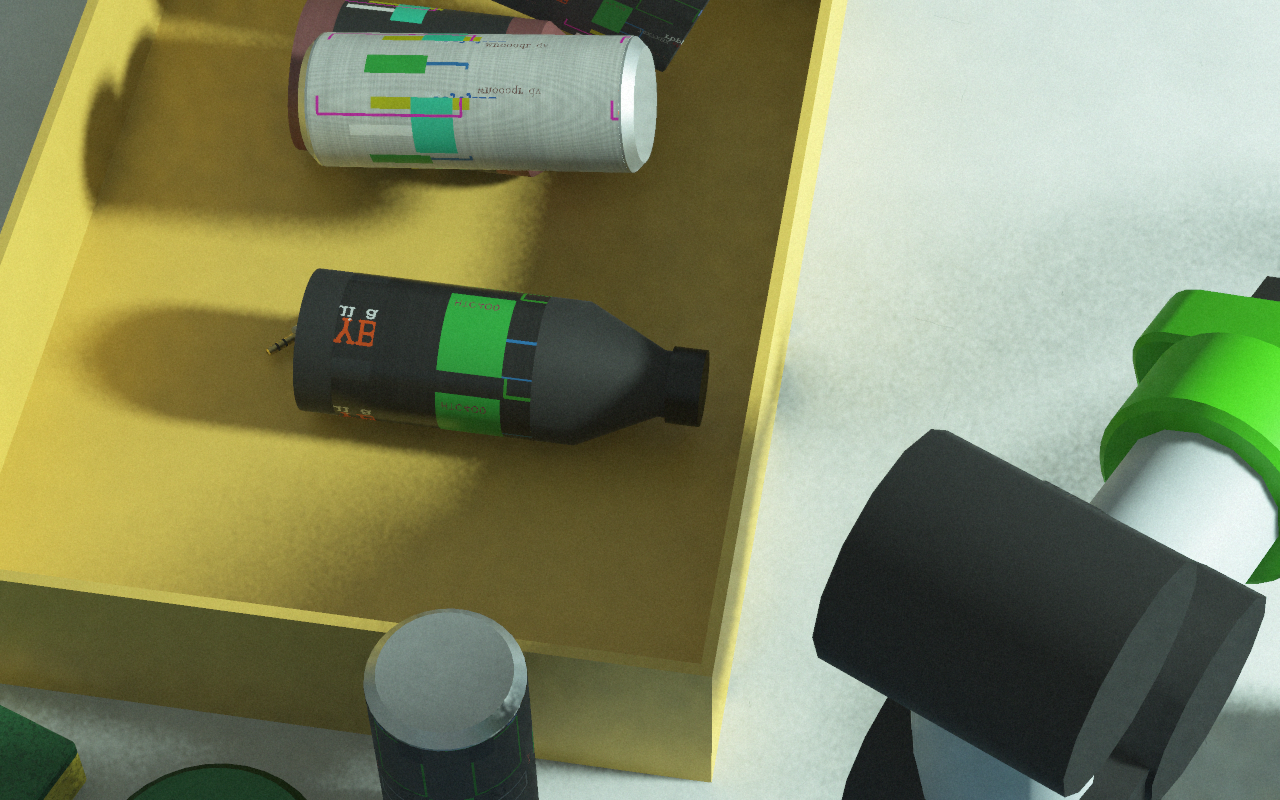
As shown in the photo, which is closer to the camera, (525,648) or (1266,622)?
(525,648)

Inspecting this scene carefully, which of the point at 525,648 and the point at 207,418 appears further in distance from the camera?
the point at 207,418

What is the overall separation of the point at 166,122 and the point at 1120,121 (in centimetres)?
40.6

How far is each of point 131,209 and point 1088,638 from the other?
615 mm

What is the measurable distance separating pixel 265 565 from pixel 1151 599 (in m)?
0.480

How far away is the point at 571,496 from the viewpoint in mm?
1174

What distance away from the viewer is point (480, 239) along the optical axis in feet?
4.100

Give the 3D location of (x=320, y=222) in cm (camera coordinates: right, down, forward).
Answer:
(-13.3, -7.4, 125.7)

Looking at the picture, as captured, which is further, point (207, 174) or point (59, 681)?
point (207, 174)

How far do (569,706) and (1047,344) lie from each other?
0.887ft

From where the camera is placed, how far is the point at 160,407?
120.2cm

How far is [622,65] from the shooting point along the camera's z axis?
45.48 inches

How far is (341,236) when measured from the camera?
125.2 centimetres

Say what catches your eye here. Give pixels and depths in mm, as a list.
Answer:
- can (478, 101): 1163 mm

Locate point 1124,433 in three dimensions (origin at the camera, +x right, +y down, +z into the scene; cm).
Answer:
(15.4, 1.1, 96.1)

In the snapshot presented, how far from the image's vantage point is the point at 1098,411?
3.927 feet

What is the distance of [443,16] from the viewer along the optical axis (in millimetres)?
1239

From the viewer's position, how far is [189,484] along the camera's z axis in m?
1.180
